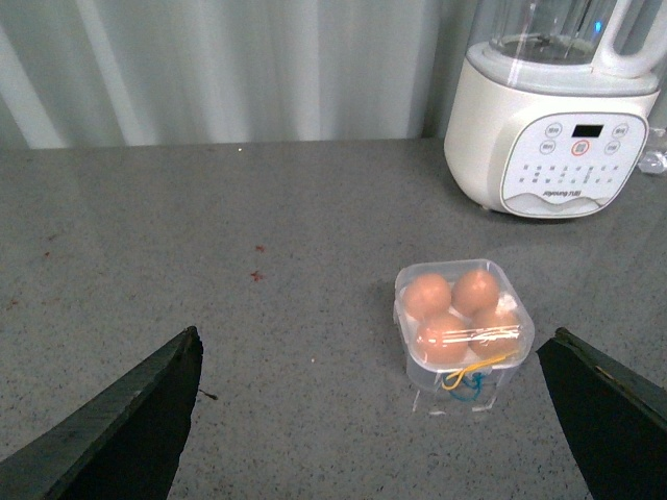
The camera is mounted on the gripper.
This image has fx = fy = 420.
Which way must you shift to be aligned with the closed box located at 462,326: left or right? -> right
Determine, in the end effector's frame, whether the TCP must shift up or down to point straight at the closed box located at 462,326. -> down
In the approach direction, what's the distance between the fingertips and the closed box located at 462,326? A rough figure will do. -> about 18 centimeters
